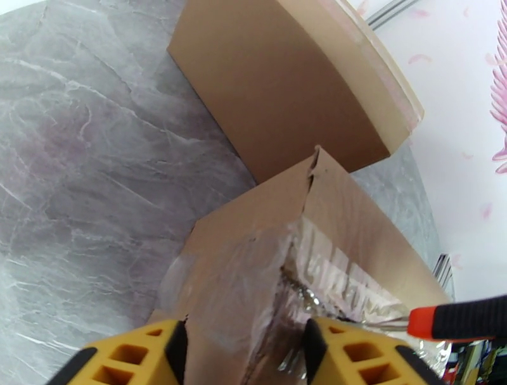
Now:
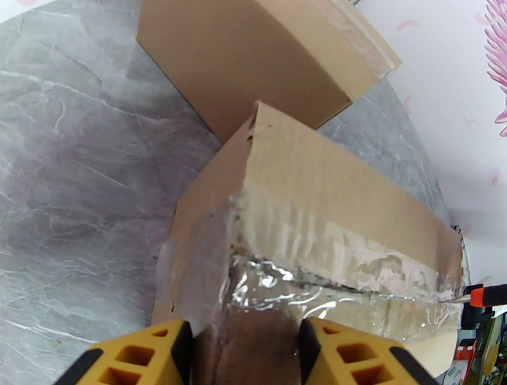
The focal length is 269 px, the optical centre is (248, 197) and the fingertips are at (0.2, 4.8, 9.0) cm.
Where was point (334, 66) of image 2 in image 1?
[379, 120]
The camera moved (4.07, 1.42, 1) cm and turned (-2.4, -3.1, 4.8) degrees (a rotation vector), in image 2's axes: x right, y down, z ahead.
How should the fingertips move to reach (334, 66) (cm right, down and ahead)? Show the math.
Match in image 1: (379, 120)
Lens distortion: too large to triangulate
Estimated depth ~ 14.6 cm
Right of the camera ~ 5.4 cm
Down from the camera ~ -8.3 cm
Offset = (right, down, depth) - fingertips = (5.4, -8.3, 14.6) - (0.2, 4.8, 9.0) = (5.2, -13.1, 5.6) cm
If I closed now, would that point be between the fingertips? no
